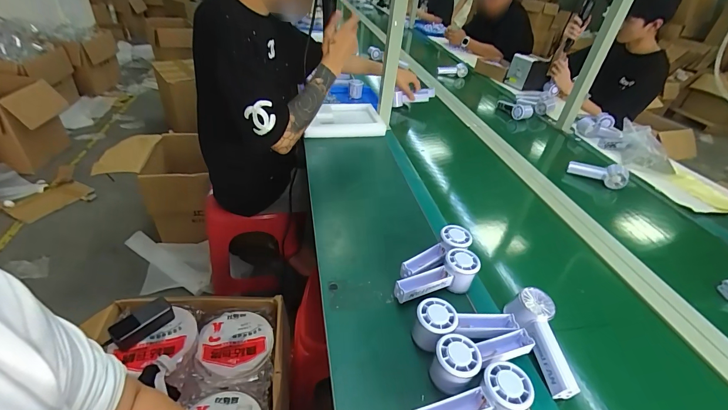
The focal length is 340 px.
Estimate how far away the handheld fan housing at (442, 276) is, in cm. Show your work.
Endpoints: (399, 303), (478, 257)
Real size ≈ 15.4 cm
Apparent size = sqrt((478 - 399)^2 + (303 - 257)^2) = 91 px
Depth = focal length * real size / apparent size = 340 * 15.4 / 91 = 57.5 cm
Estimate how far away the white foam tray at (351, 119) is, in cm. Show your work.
Endpoints: (307, 126), (387, 126)
Real size ≈ 25.9 cm
Apparent size = 387 - 307 = 80 px
Depth = focal length * real size / apparent size = 340 * 25.9 / 80 = 110.1 cm
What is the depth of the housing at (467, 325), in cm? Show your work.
Endpoints: (412, 340), (513, 317)
Real size ≈ 15.5 cm
Apparent size = sqrt((513 - 412)^2 + (340 - 317)^2) = 104 px
Depth = focal length * real size / apparent size = 340 * 15.5 / 104 = 50.7 cm
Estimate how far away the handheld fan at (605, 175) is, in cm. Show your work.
Endpoints: (569, 162), (627, 183)
Real size ≈ 18.5 cm
Apparent size = sqrt((627 - 569)^2 + (183 - 162)^2) = 62 px
Depth = focal length * real size / apparent size = 340 * 18.5 / 62 = 101.5 cm
